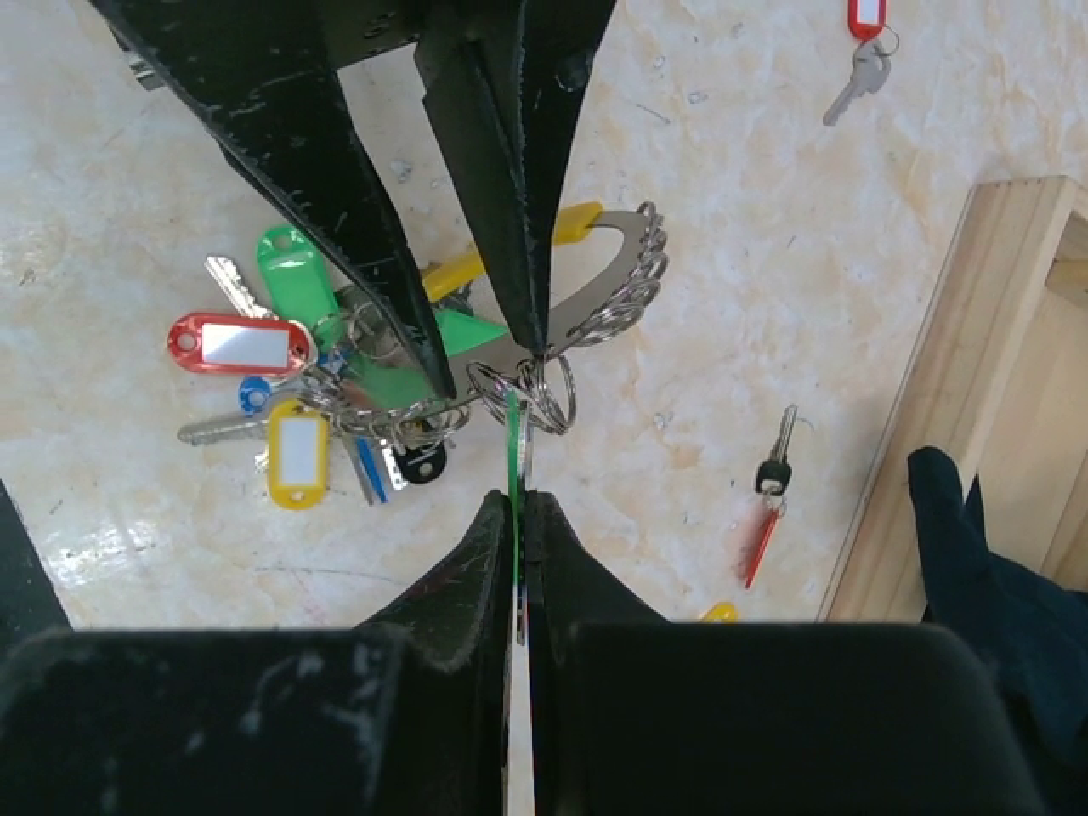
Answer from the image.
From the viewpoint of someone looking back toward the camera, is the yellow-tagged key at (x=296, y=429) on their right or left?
right
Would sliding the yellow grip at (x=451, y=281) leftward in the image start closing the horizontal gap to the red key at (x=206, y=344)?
yes
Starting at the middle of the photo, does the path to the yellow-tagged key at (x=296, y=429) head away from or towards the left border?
towards
